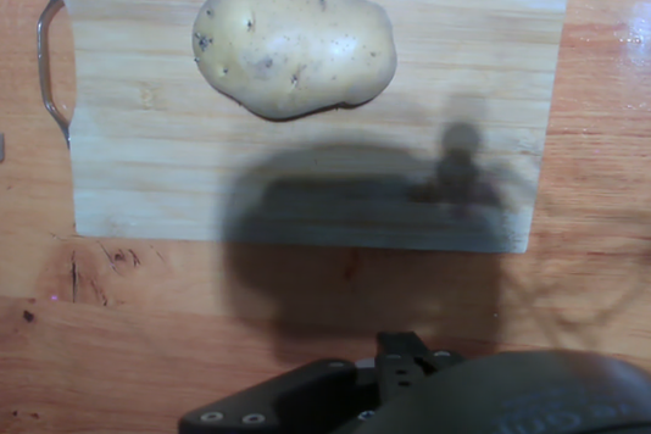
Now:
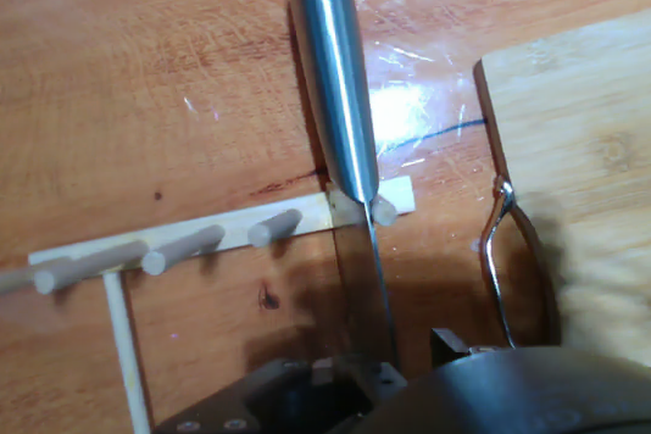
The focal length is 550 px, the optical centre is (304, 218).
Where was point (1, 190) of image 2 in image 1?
out of view
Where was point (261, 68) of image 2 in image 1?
out of view
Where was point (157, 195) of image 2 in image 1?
out of view
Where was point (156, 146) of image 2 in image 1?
out of view
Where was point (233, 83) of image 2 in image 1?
out of view
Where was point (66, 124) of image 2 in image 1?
out of view
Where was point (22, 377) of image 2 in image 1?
out of view
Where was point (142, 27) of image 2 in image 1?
out of view
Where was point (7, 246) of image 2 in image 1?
out of view
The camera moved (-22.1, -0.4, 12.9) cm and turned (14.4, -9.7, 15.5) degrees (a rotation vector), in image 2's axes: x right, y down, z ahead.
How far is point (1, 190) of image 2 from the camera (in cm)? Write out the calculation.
In image 1: out of view, so can't triangulate
Estimated depth ≈ 32.0 cm
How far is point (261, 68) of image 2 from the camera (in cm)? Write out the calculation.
In image 1: out of view, so can't triangulate
Estimated depth ≈ 30.2 cm
